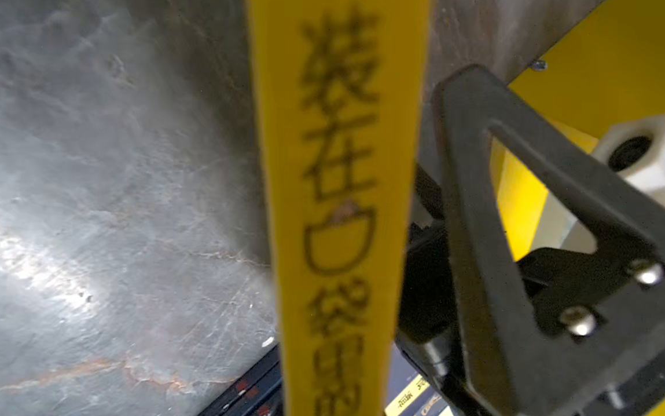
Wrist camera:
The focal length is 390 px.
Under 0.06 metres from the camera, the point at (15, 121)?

no

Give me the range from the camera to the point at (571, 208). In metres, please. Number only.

0.118

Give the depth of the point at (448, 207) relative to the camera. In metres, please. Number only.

0.108

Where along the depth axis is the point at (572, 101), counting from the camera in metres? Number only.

0.244

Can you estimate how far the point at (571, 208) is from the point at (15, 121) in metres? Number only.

0.155

